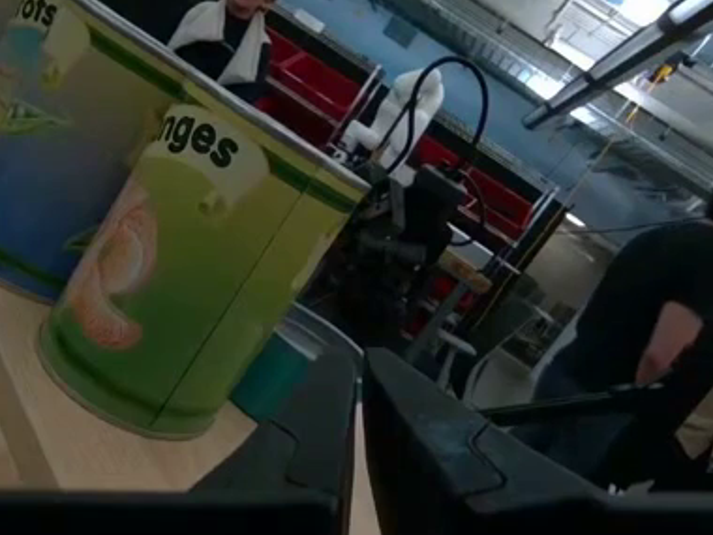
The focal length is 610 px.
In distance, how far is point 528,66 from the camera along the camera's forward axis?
10.716ft

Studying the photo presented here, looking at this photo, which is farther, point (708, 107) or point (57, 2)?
point (708, 107)

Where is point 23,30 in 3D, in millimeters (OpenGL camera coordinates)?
(-121, 85, -211)

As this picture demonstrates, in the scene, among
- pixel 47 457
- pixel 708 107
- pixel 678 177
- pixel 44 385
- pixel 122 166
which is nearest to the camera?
pixel 47 457

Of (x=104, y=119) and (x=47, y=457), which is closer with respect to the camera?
(x=47, y=457)

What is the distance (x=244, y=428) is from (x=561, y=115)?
10.992 feet

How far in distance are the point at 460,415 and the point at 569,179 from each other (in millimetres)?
3421

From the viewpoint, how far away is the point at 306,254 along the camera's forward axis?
0.177 m

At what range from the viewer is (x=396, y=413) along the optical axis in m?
0.083

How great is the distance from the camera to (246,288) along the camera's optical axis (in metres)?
0.169

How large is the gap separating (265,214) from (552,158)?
10.965ft

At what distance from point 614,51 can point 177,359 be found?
10.726ft

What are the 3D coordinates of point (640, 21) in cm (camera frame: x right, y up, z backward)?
(121.3, 105.4, -269.9)

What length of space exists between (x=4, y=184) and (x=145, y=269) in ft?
0.207

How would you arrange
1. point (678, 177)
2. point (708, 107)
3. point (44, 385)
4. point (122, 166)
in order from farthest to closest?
point (678, 177) > point (708, 107) > point (122, 166) > point (44, 385)

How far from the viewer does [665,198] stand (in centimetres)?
325.8

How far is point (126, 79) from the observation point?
0.177 m

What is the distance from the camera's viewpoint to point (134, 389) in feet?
0.555

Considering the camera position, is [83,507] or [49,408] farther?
[49,408]

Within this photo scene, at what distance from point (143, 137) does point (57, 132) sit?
2.6 cm

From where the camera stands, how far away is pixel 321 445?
6.8 cm

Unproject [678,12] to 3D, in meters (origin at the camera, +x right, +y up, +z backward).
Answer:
(1.267, 1.009, -2.497)

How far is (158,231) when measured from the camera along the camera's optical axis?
0.162 metres
